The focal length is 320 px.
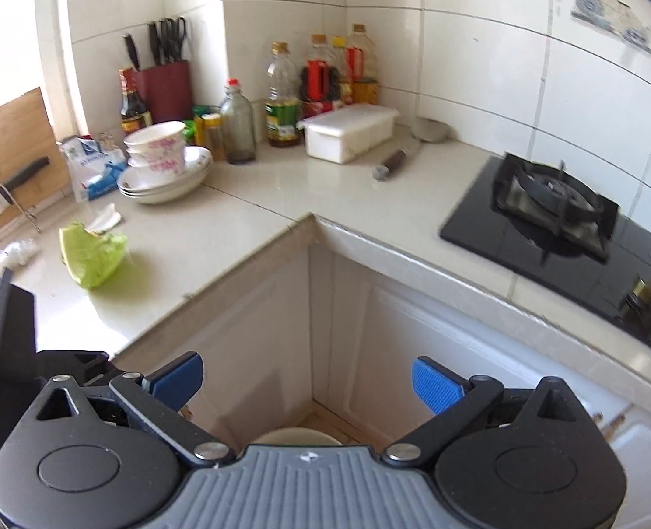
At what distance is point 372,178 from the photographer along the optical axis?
56.9cm

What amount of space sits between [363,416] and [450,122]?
846 millimetres

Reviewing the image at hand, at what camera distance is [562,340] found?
311mm

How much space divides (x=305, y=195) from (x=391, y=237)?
166 millimetres

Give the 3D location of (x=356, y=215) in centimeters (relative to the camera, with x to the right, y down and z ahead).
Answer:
(4.6, -7.0, 47.0)

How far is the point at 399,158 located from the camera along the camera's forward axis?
60.3cm

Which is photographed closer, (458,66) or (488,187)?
(488,187)

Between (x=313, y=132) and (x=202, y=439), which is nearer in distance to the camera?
(x=202, y=439)

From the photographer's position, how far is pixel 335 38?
2.124 ft

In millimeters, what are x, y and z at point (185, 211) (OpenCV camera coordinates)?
(-223, -88, 487)

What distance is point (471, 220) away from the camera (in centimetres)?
45.5

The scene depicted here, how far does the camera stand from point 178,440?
5.4 centimetres

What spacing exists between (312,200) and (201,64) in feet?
1.446

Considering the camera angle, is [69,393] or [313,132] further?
[313,132]

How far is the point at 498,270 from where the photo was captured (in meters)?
0.382

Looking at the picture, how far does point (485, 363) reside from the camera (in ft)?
1.524

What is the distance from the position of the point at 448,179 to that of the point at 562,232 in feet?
0.797

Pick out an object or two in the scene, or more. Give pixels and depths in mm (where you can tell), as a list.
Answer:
- L-shaped counter (241, 209): 484 mm
- black gas hob (551, 217): 454 mm
- green cabbage leaf (92, 254)
- white lidded box (348, 129): 564 mm
- ladle (401, 155): 611 mm
- white scrap (105, 219): 461 mm
